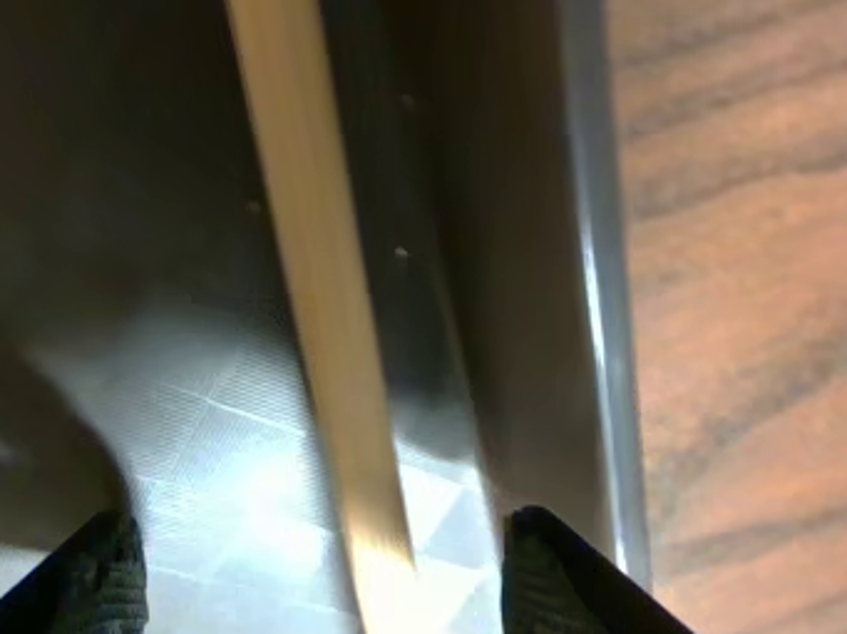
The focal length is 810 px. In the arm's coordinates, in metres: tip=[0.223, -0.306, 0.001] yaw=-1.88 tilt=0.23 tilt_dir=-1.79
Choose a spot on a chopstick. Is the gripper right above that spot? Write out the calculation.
Chopstick: at (296, 242)
Spot straight below the gripper: (299, 505)
Error right in the picture ~ 0.000 m
Error up in the picture ~ 0.038 m
Picture right, in the arm's axes = (cos(yaw), sin(yaw)) = (cos(-1.88), sin(-1.88)) = (-0.304, -0.953)
Picture up, in the arm's axes = (-sin(yaw), cos(yaw)) = (0.953, -0.304)
Move = error right * picture right + error up * picture up = 0.000 * (-0.304, -0.953) + 0.038 * (0.953, -0.304) = (0.036, -0.012) m
Target = tip + move = (0.223, -0.306) + (0.036, -0.012) = (0.259, -0.318) m
Distance to move = sqrt(0.036**2 + (-0.012)**2) = 0.038 m
Lined up (within 0.02 m)? 0.038 >= 0.02, so no
